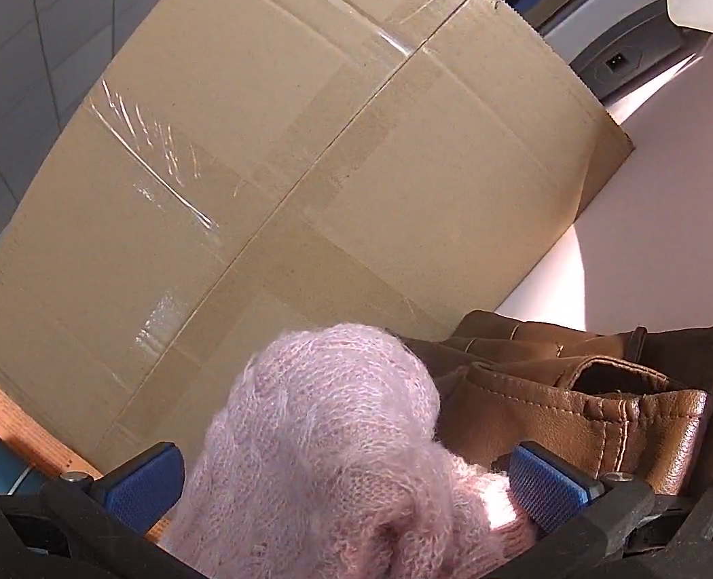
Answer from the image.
which one is more distant the spot at pixel (24, 220) or the spot at pixel (57, 26)
Answer:
The spot at pixel (57, 26)
which one is more distant the spot at pixel (109, 9) or the spot at pixel (189, 274)
Answer:
The spot at pixel (109, 9)
which one is more distant the spot at pixel (163, 429) or the spot at pixel (87, 98)
Answer:
The spot at pixel (163, 429)
If I'm looking through this camera, how far away is the spot at pixel (104, 372)? Roughly is fine.
Answer:
About 30 cm
How far are the spot at pixel (87, 98) and the spot at pixel (189, 274) from each other? Roughly is fine.
Answer:
About 13 cm
